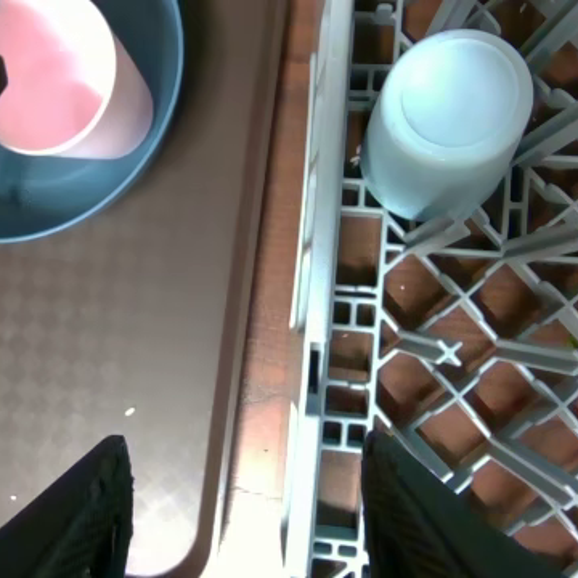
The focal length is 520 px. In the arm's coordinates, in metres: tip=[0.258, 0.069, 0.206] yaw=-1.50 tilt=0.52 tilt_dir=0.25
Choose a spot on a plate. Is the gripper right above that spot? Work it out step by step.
Plate: at (37, 193)
Where the gripper would land: (272, 375)
Gap right in the picture: about -0.147 m
Gap up in the picture: about 0.111 m
Picture right, in the arm's axes = (cos(yaw), sin(yaw)) = (cos(-1.50), sin(-1.50)) = (0.071, -0.997)
Picture up, in the arm's axes = (-sin(yaw), cos(yaw)) = (0.997, 0.071)
Move = gap right * picture right + gap up * picture up = -0.147 * (0.071, -0.997) + 0.111 * (0.997, 0.071) = (0.100, 0.154) m
New position = tip + move = (0.258, 0.069) + (0.100, 0.154) = (0.358, 0.223) m
Distance to move = sqrt(0.100^2 + 0.154^2) = 0.184 m
Lined up (within 0.02 m)? 0.184 >= 0.02, so no
